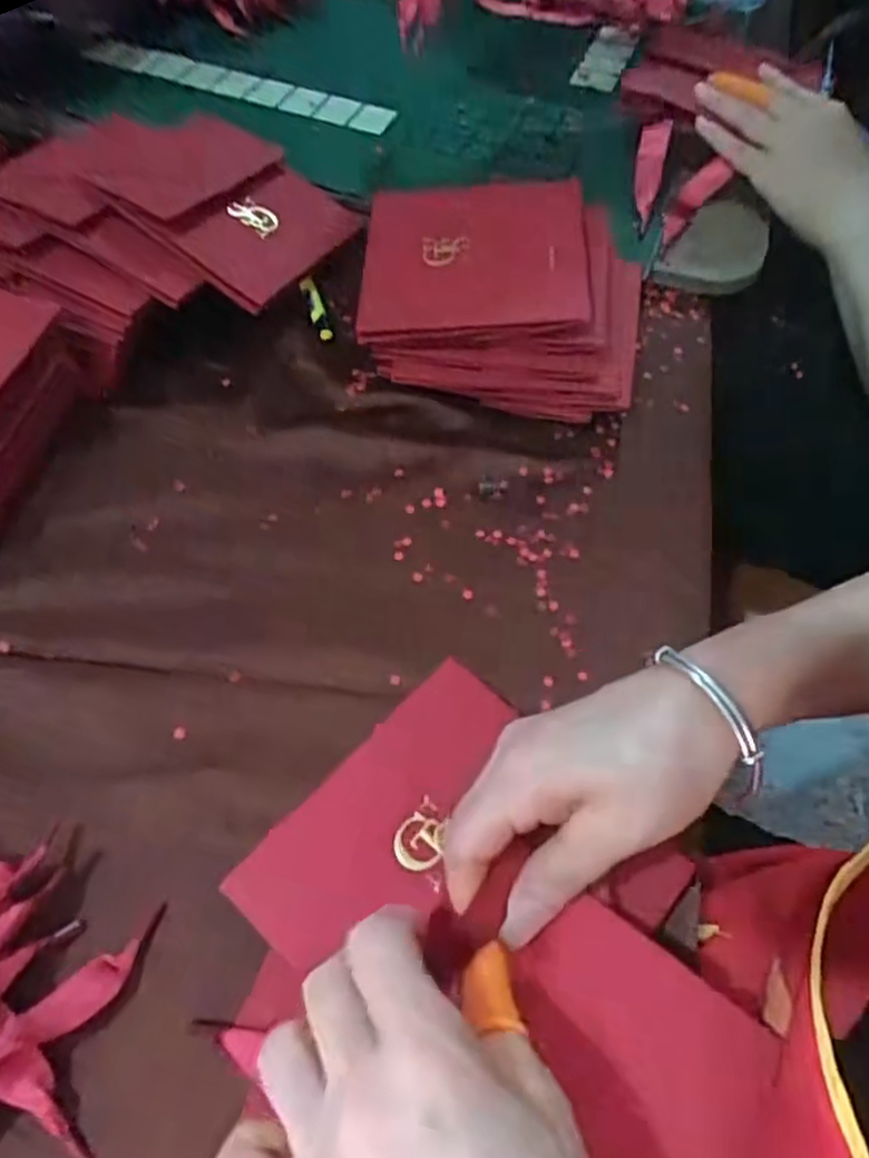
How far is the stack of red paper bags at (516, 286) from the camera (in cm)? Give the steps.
Endpoints: (359, 296), (641, 296)
Physical size ≈ 17.8 cm
Size in pixels = 641 − 359 = 282 px
Focal length ≈ 780 px
Distance from the camera = focal length × physical size / size in pixels = 780 × 17.8 / 282 = 49.2 cm
